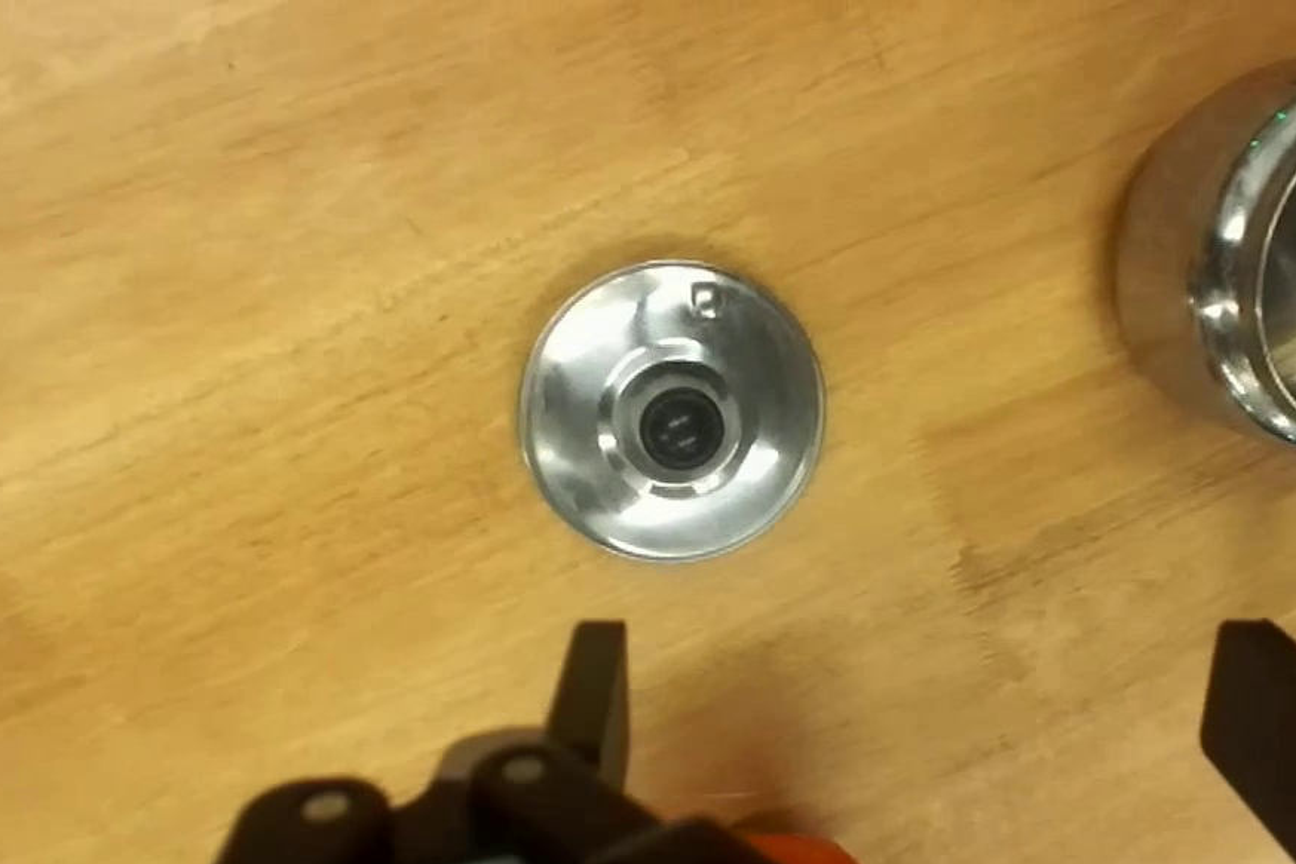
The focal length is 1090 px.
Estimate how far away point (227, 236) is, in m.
0.313
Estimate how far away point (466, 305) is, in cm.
32.8
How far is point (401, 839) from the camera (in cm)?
10.9
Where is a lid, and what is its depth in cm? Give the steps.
Position in the image: (581, 417)
Opposite edges: (518, 411), (826, 411)
Span in pixels = 826 - 518 = 308 px
Actual span ≈ 9.6 cm
Depth = focal length * actual span / span in pixels = 1090 * 9.6 / 308 = 34.0 cm
